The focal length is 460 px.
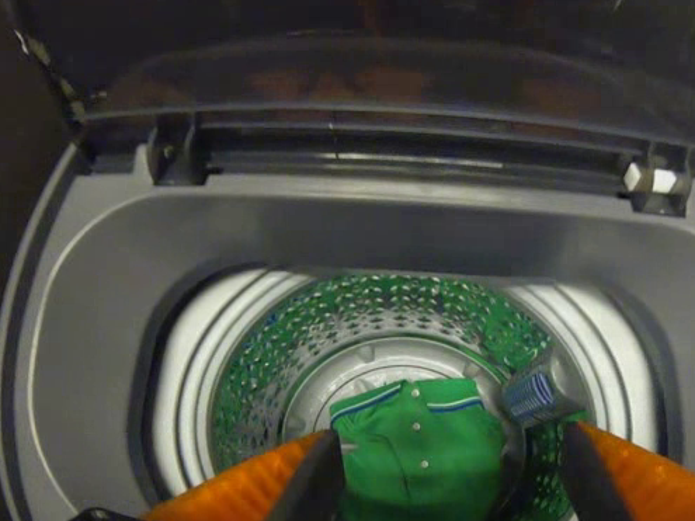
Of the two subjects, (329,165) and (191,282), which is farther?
(191,282)

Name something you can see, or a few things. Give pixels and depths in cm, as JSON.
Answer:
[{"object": "grey top-loading washing machine", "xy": [107, 326], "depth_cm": 22.0}, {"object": "perforated drum", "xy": [388, 312], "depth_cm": 24.2}]

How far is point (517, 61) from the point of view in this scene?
15.4cm

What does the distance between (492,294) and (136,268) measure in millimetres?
190

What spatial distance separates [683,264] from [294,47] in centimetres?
21.1

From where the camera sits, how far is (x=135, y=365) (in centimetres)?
23.6

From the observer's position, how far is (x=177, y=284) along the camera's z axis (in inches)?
9.85

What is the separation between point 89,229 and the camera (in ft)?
0.654

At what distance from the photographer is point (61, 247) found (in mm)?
197

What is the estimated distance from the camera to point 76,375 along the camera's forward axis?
0.648ft

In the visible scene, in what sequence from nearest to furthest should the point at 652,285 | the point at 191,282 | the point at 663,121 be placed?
1. the point at 663,121
2. the point at 652,285
3. the point at 191,282

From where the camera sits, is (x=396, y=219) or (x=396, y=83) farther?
(x=396, y=219)

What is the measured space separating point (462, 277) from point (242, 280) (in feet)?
0.394

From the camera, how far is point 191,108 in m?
0.193

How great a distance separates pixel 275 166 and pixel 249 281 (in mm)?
81

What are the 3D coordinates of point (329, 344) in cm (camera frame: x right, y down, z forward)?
(-1.1, 5.1, 24.2)

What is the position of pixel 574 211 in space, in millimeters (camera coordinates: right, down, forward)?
(96, -25, 178)

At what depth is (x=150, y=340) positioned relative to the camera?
0.248m
